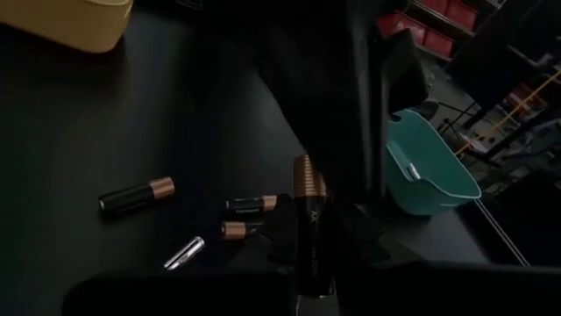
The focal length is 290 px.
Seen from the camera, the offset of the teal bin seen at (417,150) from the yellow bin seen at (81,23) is 39.4cm right, 11.4cm down and 16.5cm forward.
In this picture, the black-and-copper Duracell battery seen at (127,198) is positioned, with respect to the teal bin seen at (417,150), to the left.
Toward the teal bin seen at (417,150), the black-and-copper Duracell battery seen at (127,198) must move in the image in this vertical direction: up.
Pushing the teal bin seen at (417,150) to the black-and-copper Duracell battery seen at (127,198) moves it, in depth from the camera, closer
